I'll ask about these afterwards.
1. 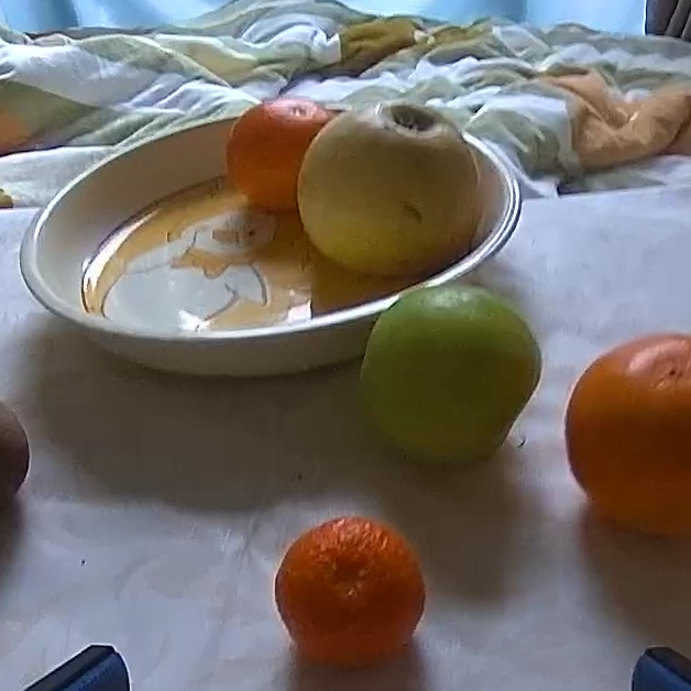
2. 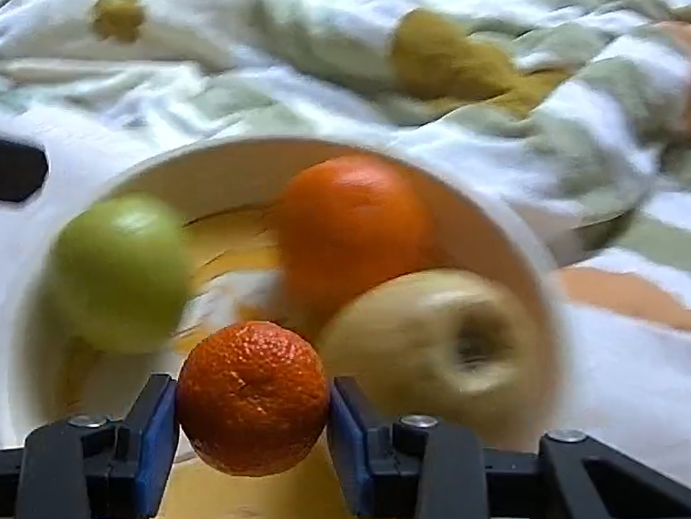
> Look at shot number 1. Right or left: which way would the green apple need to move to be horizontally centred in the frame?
left
